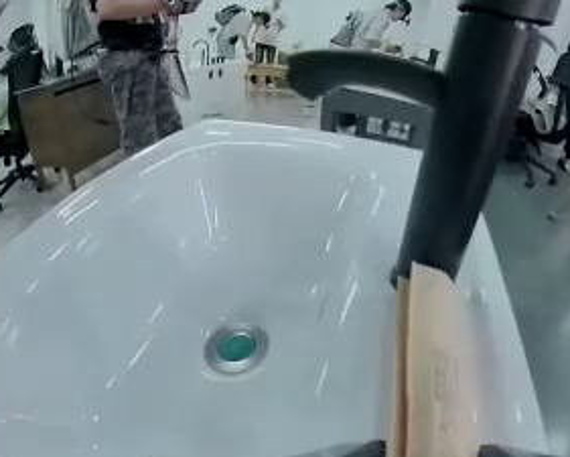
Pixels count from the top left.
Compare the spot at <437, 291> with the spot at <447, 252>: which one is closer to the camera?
Going with the spot at <437, 291>.
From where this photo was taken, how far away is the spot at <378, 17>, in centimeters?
Somewhere near 275.8 cm.
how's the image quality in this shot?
bright but a bit blurry and low-res
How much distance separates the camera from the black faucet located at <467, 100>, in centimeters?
12.6 cm.
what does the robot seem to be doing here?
maybe handling something at a sink
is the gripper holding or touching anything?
it seems to be holding a flat, light tan object that looks like wood or cardboard.
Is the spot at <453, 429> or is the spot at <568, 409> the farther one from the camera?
The spot at <568, 409>, I'd say.
